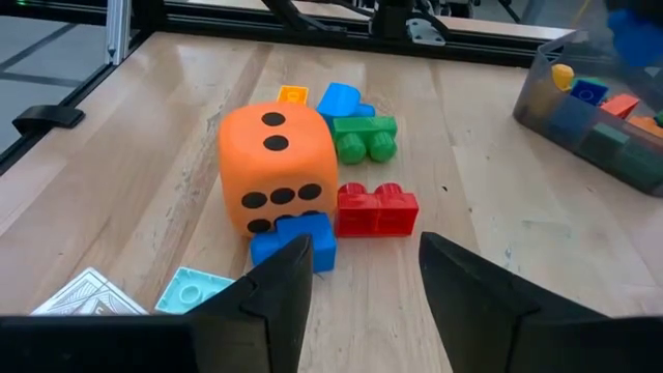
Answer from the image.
If the gripper stays where it is, which is closer to its fingertips, the long blue block located at 312,224 or the yellow block located at 293,93?

the long blue block

Is the red block located at 378,213 to the left of the robot's fingers? Answer yes or no.

no

What is the camera-frame offset (left/right, up/down, forward/back) of the green block located at 365,135 relative to the red block located at 378,213? Round it.

left by 0 cm, up by 7 cm, forward by 7 cm

